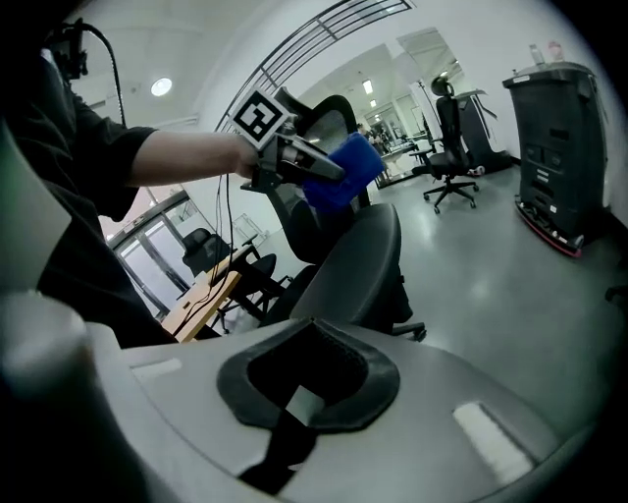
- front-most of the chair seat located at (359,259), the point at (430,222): the chair seat located at (359,259)
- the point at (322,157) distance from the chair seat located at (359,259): 17 cm
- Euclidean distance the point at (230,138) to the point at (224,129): 477 cm
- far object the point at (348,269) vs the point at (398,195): the point at (398,195)
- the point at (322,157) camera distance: 21 cm
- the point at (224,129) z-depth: 307 cm
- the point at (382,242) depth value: 14 cm
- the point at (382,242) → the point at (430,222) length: 154 cm
